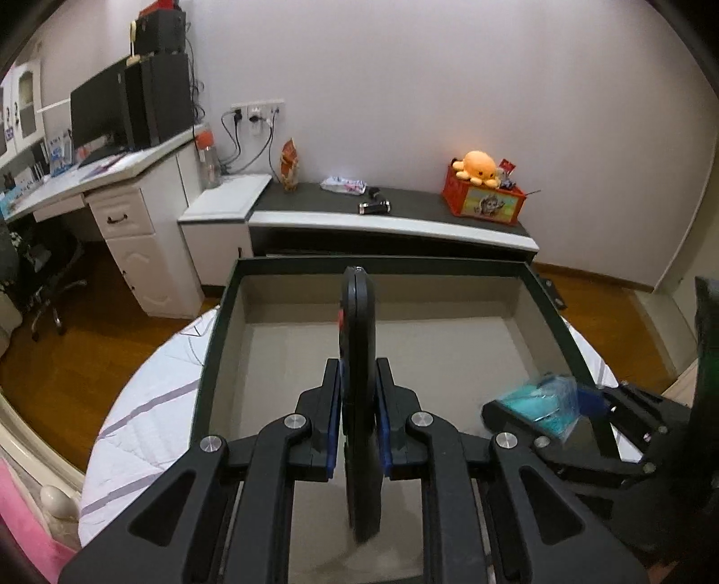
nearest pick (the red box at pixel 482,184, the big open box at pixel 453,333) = the big open box
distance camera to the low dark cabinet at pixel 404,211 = 105.1 cm
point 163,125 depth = 70.9 cm
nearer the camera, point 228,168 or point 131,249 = point 131,249
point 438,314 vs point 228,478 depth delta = 20.3 cm
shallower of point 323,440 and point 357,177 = point 323,440
